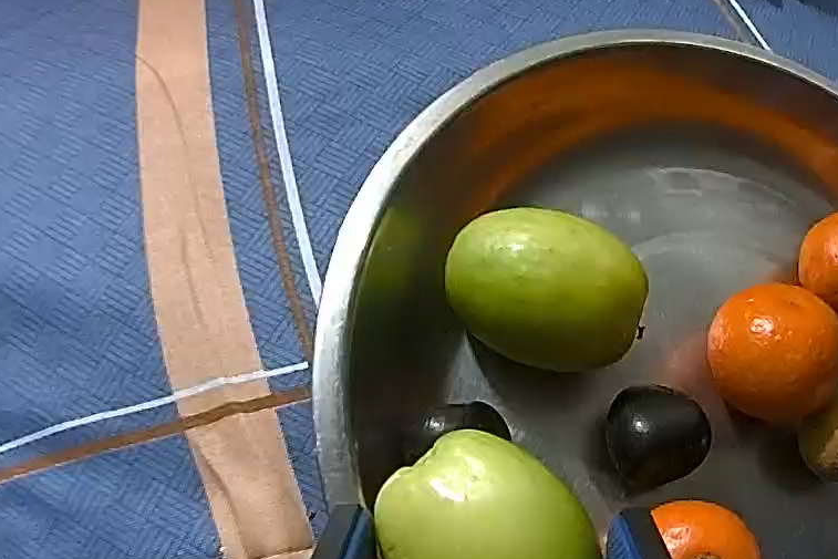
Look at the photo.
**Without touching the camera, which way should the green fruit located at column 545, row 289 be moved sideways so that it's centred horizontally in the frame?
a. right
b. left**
b

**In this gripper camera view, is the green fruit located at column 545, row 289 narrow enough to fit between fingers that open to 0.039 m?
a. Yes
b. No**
b

